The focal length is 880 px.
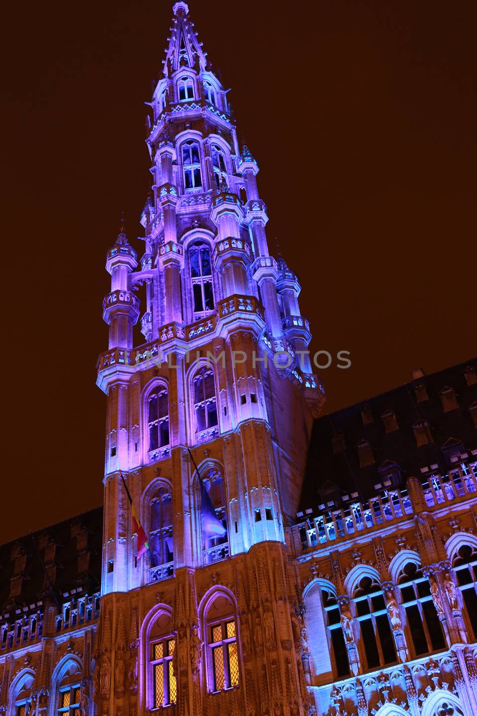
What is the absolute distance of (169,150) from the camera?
186 ft

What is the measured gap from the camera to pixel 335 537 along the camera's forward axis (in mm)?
37398

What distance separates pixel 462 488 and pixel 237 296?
15.2 meters

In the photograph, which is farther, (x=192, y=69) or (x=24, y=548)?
(x=192, y=69)

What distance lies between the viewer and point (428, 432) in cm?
4235

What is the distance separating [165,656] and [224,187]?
90.3 ft

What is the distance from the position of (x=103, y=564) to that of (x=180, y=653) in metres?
6.95

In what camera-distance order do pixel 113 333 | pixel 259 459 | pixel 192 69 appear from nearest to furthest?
pixel 259 459 → pixel 113 333 → pixel 192 69

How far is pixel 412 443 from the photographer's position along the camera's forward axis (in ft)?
140

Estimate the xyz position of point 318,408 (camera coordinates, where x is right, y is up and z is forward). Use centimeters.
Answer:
(452, -284, 4943)

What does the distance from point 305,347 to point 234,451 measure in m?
13.6

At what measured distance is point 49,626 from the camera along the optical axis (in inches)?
1664

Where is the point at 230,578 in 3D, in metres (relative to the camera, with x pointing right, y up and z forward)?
(-0.35, -9.16, 36.48)

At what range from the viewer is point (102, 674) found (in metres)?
35.9

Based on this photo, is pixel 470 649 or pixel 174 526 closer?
pixel 470 649

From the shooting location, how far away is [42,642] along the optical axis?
1648 inches

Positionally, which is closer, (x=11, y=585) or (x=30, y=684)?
(x=30, y=684)

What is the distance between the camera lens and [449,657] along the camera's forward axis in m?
31.9

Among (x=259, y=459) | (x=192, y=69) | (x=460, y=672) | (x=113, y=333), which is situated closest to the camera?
(x=460, y=672)

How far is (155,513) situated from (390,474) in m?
11.1

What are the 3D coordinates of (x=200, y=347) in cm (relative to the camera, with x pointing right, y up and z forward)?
(-196, 52, 4477)

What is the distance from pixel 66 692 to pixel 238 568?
1142 cm

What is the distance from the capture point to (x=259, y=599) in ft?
114
